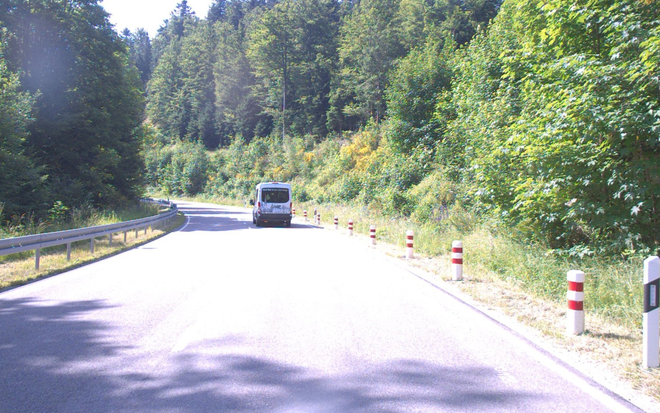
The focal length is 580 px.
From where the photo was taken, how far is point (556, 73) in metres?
11.9

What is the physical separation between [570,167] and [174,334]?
7160 millimetres

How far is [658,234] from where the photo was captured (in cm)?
949

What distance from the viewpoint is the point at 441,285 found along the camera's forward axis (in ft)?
35.6

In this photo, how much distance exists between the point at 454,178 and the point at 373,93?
53.0m

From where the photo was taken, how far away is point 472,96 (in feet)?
91.6

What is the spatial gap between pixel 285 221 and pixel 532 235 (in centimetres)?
2007

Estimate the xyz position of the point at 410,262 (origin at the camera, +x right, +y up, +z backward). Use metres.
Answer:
(2.04, -1.35, -14.74)

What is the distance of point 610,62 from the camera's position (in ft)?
35.8

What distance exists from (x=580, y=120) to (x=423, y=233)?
12.9 metres

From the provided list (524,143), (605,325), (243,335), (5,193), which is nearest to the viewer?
(243,335)

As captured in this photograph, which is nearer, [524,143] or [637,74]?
[637,74]

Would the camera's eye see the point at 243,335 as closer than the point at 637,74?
Yes

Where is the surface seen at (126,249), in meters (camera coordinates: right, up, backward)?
(-6.59, -1.32, -18.85)

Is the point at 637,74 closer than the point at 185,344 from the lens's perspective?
No

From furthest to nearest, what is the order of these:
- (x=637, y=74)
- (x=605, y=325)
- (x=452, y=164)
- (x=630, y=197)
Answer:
(x=452, y=164)
(x=630, y=197)
(x=637, y=74)
(x=605, y=325)

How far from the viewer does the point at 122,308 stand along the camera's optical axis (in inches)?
332

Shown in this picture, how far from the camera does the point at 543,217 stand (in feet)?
40.3

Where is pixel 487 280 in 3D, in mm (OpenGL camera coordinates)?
(2997, -1336, -11074)

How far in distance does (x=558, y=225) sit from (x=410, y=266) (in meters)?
3.53

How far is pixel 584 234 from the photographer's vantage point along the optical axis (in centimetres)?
1123

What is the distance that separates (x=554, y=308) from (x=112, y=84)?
139 feet

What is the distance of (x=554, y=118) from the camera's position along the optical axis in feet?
37.0
